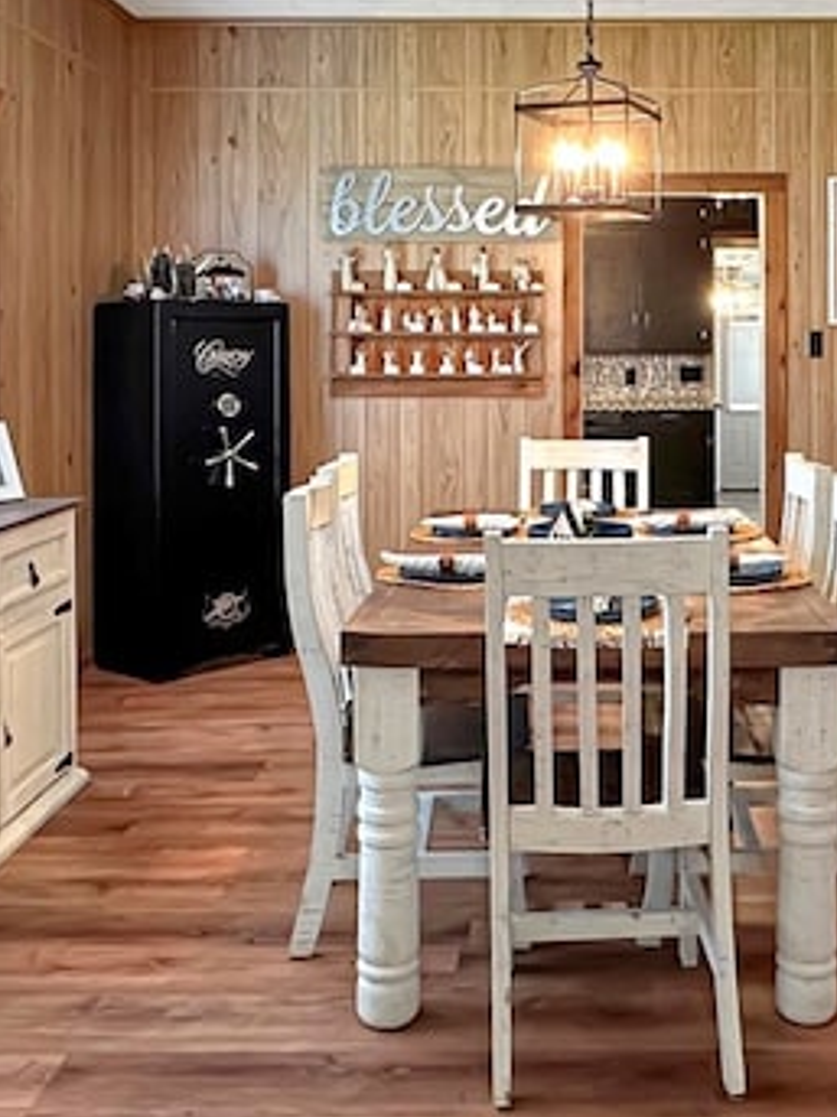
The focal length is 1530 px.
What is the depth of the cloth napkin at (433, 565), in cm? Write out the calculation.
Edge pixels: (381, 567), (484, 568)
Physical size: about 24.0 cm
Size in the image = sqrt((484 - 381)^2 + (568 - 567)^2) = 103 px
Depth = focal length * physical size / size in the image = 1530 * 24.0 / 103 = 356.5 cm
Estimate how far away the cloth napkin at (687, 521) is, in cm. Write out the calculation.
Edge pixels: (635, 524), (751, 523)
Physical size: about 32.6 cm
Size in the image = sqrt((751 - 635)^2 + (524 - 523)^2) = 116 px
Depth = focal length * physical size / size in the image = 1530 * 32.6 / 116 = 430.0 cm
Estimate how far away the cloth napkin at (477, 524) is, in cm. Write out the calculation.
Edge pixels: (420, 524), (522, 524)
Physical size: about 28.7 cm
Size in the image = 522 - 420 = 102 px
Depth = focal length * physical size / size in the image = 1530 * 28.7 / 102 = 430.5 cm
